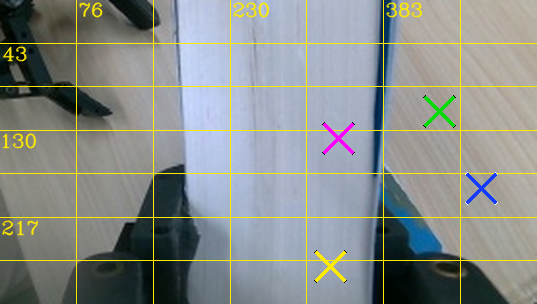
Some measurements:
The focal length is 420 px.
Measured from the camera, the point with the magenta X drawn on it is 78 millimetres away.
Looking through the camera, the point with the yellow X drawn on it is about 80 millimetres away.
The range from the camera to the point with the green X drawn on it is 338 millimetres.
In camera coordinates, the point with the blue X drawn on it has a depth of 323 millimetres.
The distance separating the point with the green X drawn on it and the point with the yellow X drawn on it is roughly 288 millimetres.
